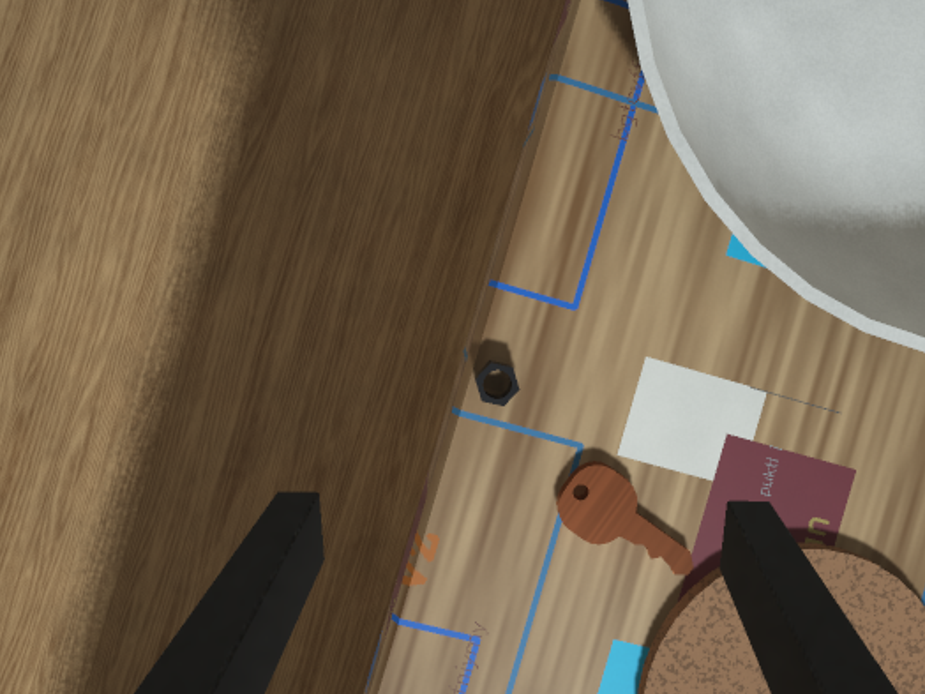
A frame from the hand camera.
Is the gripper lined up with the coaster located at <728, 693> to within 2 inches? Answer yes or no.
no

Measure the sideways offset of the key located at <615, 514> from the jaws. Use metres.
right by 0.023

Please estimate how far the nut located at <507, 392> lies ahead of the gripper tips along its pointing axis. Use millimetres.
74

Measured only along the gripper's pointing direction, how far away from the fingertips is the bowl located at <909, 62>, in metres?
0.106

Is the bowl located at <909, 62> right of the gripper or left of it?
right

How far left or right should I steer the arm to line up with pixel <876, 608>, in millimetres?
right by 92

